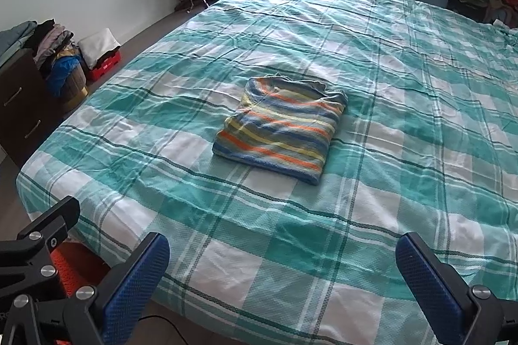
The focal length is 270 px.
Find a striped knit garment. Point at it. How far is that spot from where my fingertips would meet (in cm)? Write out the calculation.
Where the fingertips would meet: at (282, 230), depth ≈ 12.9 cm
Striped knit garment: at (282, 125), depth ≈ 48.8 cm
Ahead = object depth − fingertip depth = 48.8 − 12.9 = 35.9 cm
Right of the fingertips ≈ 0.4 cm
Down from the fingertips ≈ -9.3 cm
Total distance = √(ahead² + right² + down²) = √(35.9² + 0.4² + (-9.3)²) = 37.1 cm
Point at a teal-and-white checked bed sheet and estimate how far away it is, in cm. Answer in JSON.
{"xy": [469, 139], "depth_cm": 51.2}
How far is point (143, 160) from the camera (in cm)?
43.7
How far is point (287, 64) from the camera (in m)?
0.648
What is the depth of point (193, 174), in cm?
41.9
